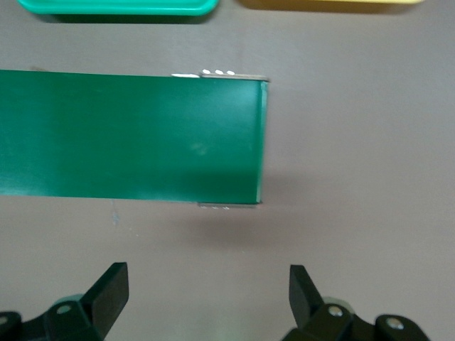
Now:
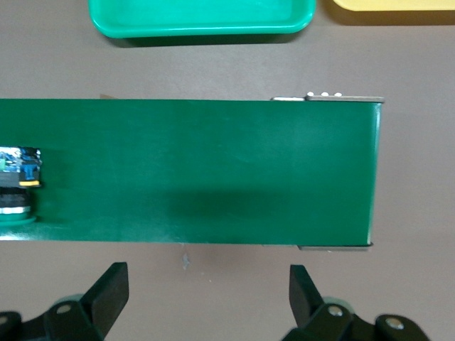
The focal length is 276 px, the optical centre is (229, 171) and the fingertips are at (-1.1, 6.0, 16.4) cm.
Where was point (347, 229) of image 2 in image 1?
[238, 189]
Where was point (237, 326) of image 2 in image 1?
[162, 275]
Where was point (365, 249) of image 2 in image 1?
[255, 206]
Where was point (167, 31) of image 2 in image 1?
[86, 9]
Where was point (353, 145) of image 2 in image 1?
[242, 117]
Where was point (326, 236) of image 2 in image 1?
[220, 195]
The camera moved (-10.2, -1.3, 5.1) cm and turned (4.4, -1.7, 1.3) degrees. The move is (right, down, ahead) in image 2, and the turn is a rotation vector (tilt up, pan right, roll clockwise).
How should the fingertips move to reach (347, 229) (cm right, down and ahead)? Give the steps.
In image 1: (238, 189)
Lens distortion: small
Corrected for the turn = (238, 189) rotated by (-4.4, 1.7, -1.3) degrees = (247, 210)
Parallax in x = 247 - 347 = -100 px
Pixels from centre = 247 - 229 = 18 px
Depth = (focal length × move right - pixels from centre × move ahead) / parallax = (276 × (-10.2) - 18 × 5.1) / (-100) = (-2815.2 - 91.8) / (-100) = -2907 / (-100) = 29.1 cm
Right of the camera = (x - centre x) × depth / focal length = (347 - 229) × 29.1 / 276 = 12.4 cm
Down from the camera = (y - centre y) × depth / focal length = (229 - 171) × 29.1 / 276 = 6.1 cm
Offset = (right, down, depth) - fingertips = (12.4, 6.1, 29.1) - (-1.1, 6.0, 16.4) = (13.5, 0.1, 12.7) cm
Between the fingers? no
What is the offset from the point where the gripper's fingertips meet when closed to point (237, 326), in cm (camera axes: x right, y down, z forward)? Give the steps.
In image 1: (162, 275)
Lens distortion: small
Corrected for the turn = (162, 275) rotated by (-4.4, 1.7, -1.3) degrees = (171, 301)
Parallax in x = 171 - 237 = -66 px
Pixels from centre = 171 - 229 = -58 px
Depth = (focal length × move right - pixels from centre × move ahead) / parallax = (276 × (-10.2) - (-58) × 5.1) / (-66) = (-2815.2 - (-295.8)) / (-66) = -2519.4 / (-66) = 38.2 cm
Right of the camera ≈ 1.1 cm
Down from the camera ≈ 21.7 cm
Offset = (right, down, depth) - fingertips = (1.1, 21.7, 38.2) - (-1.1, 6.0, 16.4) = (2.2, 15.7, 21.8) cm
Between the fingers? no
